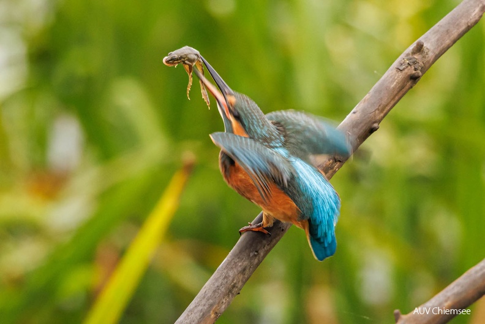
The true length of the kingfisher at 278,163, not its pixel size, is 16.3cm.
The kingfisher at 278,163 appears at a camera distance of 62.1cm.
